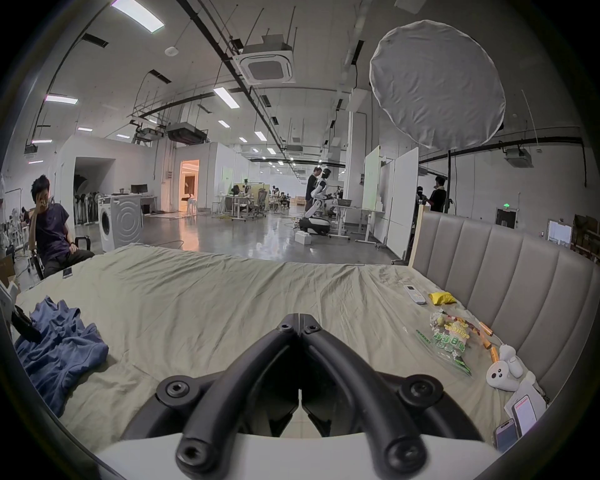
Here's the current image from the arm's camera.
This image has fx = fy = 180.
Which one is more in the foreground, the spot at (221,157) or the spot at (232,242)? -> the spot at (232,242)
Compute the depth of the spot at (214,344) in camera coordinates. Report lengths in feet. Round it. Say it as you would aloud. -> one foot
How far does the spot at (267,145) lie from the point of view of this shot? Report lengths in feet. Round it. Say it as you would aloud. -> twenty-three feet
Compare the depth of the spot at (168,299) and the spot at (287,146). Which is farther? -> the spot at (287,146)
